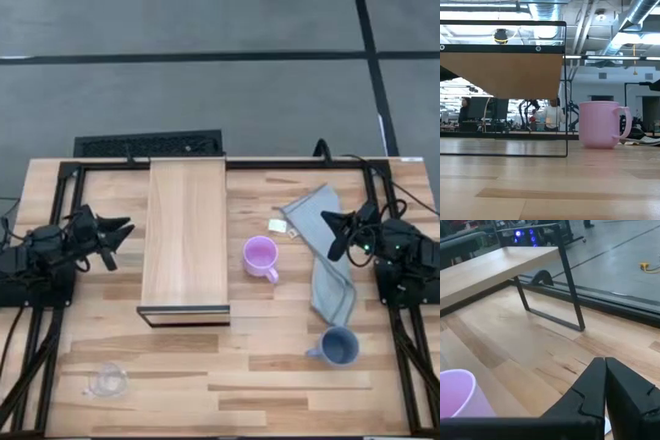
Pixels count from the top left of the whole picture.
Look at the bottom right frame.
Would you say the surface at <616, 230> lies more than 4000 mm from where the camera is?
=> no
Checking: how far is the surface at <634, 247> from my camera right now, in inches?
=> 117.7
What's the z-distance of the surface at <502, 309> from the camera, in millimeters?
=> 631
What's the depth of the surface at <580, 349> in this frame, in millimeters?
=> 383
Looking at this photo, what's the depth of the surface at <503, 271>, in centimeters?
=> 32.5
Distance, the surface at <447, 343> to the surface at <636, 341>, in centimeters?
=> 39.8
